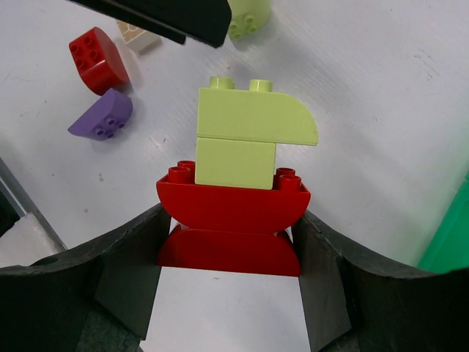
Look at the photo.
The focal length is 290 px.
If the yellow-green brick near (229, 163) were put where the red lego near (97, 58) is and the red lego near (97, 58) where the yellow-green brick near (229, 163) is, would the red lego near (97, 58) be moving away from the camera? no
For an observer way out past the red lego near (97, 58) and the yellow-green brick near (229, 163), facing the camera, which would be the foreground object, the yellow-green brick near (229, 163) or the red lego near (97, 58)? the red lego
If the image were displayed upside down on a monitor, which of the red lego near (97, 58) or the yellow-green brick near (229, 163) would a viewer see further up the screen? the yellow-green brick
To describe the red lego near (97, 58) compared to the yellow-green brick near (229, 163) in real life, which word is inaccurate, smaller or bigger? smaller
Which one would be too big for the other's tight-fitting case, the yellow-green brick near (229, 163) or the red lego near (97, 58)? the red lego
